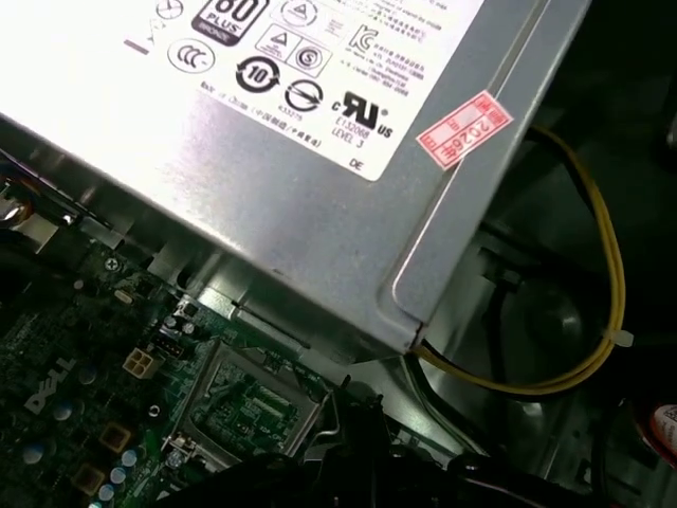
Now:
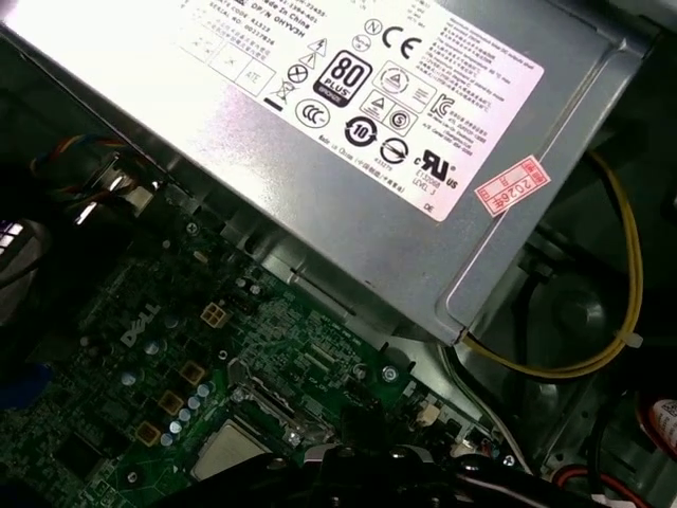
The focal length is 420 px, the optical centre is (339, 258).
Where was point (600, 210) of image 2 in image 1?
[562, 201]
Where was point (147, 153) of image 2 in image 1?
[42, 176]
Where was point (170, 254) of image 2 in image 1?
[86, 296]
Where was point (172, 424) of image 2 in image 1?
[90, 507]
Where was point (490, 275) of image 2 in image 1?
[449, 247]
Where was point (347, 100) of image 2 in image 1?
[238, 37]
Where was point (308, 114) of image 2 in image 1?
[185, 57]
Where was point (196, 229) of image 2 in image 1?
[116, 265]
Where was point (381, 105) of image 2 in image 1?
[283, 41]
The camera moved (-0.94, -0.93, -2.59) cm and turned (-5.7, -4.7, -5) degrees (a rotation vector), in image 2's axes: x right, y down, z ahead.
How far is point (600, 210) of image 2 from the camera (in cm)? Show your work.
In image 1: (562, 201)
Lens distortion: small
With the camera's turn undone = (562, 201) rotated by (5.7, 4.7, 5) degrees = (619, 177)
Parallax in y = 177 - 210 = -33 px
Pixels from centre = 177 - 258 = -81 px
Depth = (focal length × move down - pixels from centre × move ahead) / parallax = (420 × (-0.93) - (-81) × (-2.59)) / (-33) = (-390.6 - 209.79) / (-33) = -600.39 / (-33) = 18.2 cm
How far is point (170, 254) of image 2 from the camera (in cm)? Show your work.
In image 1: (86, 296)
Lens distortion: small
With the camera's turn undone = (86, 296) rotated by (5.7, 4.7, 5) degrees = (131, 234)
Parallax in x = 131 - 170 = -39 px
Pixels from centre = 131 - 339 = -208 px
Depth = (focal length × move right - pixels from centre × move ahead) / parallax = (420 × (-0.94) - (-208) × (-2.59)) / (-39) = (-394.8 - 538.72) / (-39) = -933.52 / (-39) = 23.9 cm
